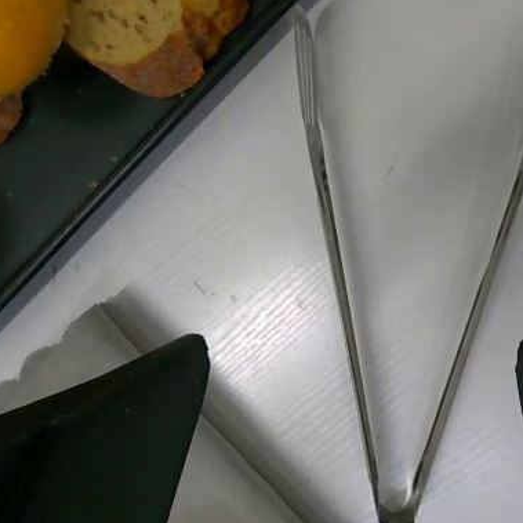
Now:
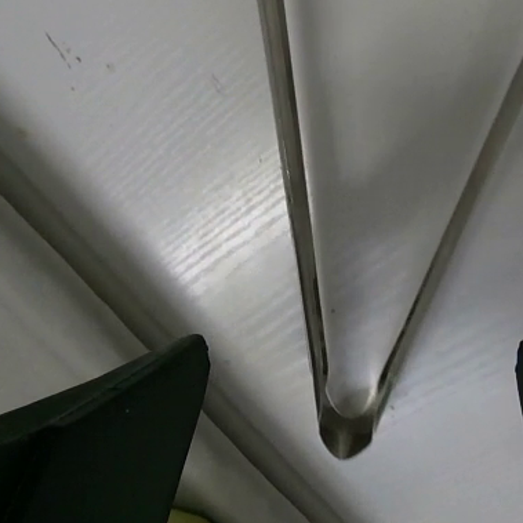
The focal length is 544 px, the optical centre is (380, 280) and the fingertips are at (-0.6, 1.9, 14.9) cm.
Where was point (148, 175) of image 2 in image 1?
[256, 362]
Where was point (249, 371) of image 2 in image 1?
[325, 485]
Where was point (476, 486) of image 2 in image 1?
out of view
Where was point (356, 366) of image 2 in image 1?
[397, 474]
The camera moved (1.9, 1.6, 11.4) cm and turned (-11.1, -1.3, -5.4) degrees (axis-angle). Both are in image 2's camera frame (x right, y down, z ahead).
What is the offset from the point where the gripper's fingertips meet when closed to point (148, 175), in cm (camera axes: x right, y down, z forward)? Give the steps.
Match in image 1: (256, 362)
Lens distortion: small
With the camera's turn undone = (256, 362) rotated by (11.1, 1.3, 5.4) degrees = (268, 245)
Disparity in x = 268 − 148 = 120 px
Pixels from centre = 268 − 380 = -112 px
Depth = (focal length × move right − pixels from centre × move ahead) ÷ disparity = (544 × 1.9 − (-112) × 11.4) ÷ 120 = (1033.6 − (-1276.8)) ÷ 120 = 2310.4 ÷ 120 = 19.3 cm
Right of the camera = (x − centre x) × depth ÷ focal length = (148 − 380) × 19.3 ÷ 544 = -8.2 cm
Down from the camera = (y − centre y) × depth ÷ focal length = (175 − 280) × 19.3 ÷ 544 = -3.7 cm
Offset = (right, down, depth) − fingertips = (-8.2, -3.7, 19.3) − (-0.6, 1.9, 14.9) = (-7.6, -5.6, 4.4) cm
Between the fingers? no
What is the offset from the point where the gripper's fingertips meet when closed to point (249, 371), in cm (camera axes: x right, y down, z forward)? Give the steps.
Match in image 1: (325, 485)
Lens distortion: small
With the camera's turn undone = (325, 485) rotated by (11.1, 1.3, 5.4) degrees = (327, 366)
Disparity in x = 327 − 249 = 78 px
Pixels from centre = 327 − 380 = -53 px
Depth = (focal length × move right − pixels from centre × move ahead) ÷ disparity = (544 × 1.9 − (-53) × 11.4) ÷ 78 = (1033.6 − (-604.2)) ÷ 78 = 1637.8 ÷ 78 = 21.0 cm
Right of the camera = (x − centre x) × depth ÷ focal length = (249 − 380) × 21.0 ÷ 544 = -5.1 cm
Down from the camera = (y − centre y) × depth ÷ focal length = (371 − 280) × 21.0 ÷ 544 = 3.5 cm
Offset = (right, down, depth) − fingertips = (-5.1, 3.5, 21.0) − (-0.6, 1.9, 14.9) = (-4.5, 1.6, 6.1) cm
Between the fingers? no
